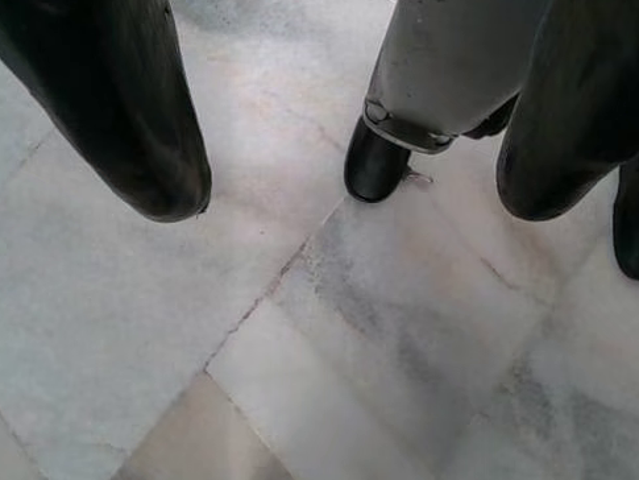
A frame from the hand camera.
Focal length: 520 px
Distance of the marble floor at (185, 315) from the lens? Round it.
61 centimeters
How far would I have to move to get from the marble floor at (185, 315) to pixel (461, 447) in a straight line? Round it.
35 centimeters
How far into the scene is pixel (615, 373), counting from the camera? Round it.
59 centimeters
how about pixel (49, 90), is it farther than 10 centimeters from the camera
no
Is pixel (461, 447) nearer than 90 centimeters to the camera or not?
yes
